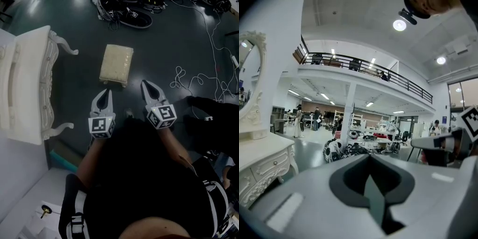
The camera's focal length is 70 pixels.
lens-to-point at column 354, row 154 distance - 1.69 m
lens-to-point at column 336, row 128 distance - 3.53 m
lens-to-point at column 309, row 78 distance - 2.30 m
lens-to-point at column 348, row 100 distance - 2.30 m
